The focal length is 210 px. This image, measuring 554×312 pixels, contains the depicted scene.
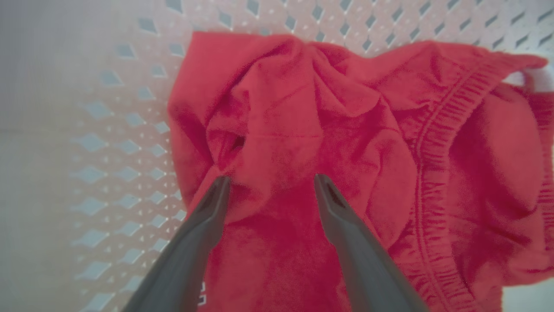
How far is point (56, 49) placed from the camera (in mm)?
80

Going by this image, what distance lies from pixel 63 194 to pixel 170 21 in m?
0.094

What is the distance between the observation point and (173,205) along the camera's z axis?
0.432 ft

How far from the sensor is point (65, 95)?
8.9cm

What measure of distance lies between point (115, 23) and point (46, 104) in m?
0.046

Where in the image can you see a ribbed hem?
(428, 173)

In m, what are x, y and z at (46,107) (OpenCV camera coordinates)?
(-0.098, -0.024, 0.083)

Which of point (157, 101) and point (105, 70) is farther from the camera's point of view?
point (157, 101)

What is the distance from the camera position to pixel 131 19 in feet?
0.296

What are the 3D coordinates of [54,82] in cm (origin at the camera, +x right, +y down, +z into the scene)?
(-9.5, -3.5, 8.4)

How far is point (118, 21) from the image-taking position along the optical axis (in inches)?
3.47

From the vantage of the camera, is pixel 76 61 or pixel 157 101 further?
pixel 157 101

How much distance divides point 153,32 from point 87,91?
0.139 ft

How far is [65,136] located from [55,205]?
1.23 inches

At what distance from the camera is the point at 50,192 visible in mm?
86

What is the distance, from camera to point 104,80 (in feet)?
0.328

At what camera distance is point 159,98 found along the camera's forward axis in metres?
0.119
